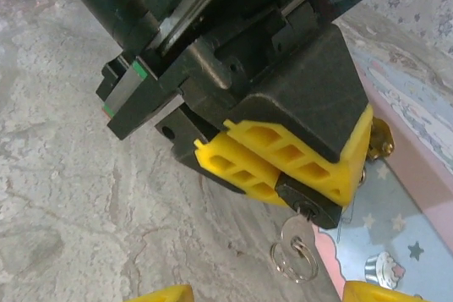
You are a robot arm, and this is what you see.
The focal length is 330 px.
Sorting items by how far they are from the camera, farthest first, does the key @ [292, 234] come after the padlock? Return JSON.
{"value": "no"}

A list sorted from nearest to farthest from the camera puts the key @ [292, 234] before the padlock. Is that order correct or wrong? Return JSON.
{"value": "wrong"}

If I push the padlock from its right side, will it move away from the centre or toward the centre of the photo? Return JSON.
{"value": "toward the centre"}

